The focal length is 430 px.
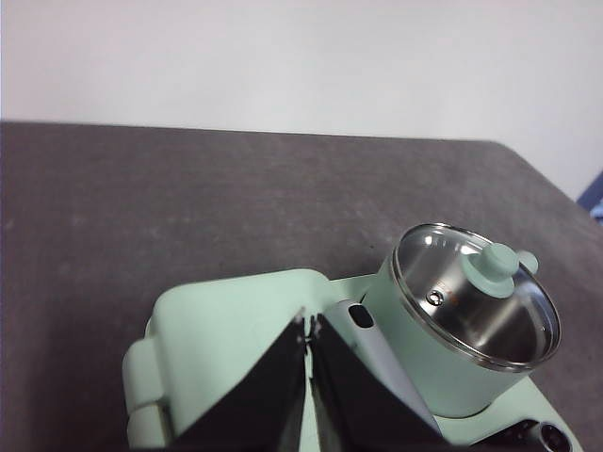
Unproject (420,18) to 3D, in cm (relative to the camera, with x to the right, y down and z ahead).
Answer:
(18.9, -35.0, 72.3)

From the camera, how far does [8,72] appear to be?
0.532m

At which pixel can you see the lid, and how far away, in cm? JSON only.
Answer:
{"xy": [477, 300], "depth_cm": 42.1}

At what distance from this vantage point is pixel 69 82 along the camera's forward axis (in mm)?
571

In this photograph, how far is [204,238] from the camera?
0.521m

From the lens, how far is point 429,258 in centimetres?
42.9

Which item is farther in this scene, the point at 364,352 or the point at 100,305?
the point at 100,305

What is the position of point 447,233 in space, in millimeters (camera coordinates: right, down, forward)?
(137, 7, 423)

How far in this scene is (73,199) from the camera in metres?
0.503

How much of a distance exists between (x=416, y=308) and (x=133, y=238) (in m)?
0.325

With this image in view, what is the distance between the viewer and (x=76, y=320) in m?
0.397

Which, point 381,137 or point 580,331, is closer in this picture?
point 580,331

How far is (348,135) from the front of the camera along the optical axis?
84.2cm

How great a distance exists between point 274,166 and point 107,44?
27.9cm

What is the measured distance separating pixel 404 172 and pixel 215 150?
13.84 inches

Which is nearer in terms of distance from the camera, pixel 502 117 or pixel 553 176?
pixel 502 117

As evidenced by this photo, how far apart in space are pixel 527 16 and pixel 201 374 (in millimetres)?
865

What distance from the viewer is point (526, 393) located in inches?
16.69
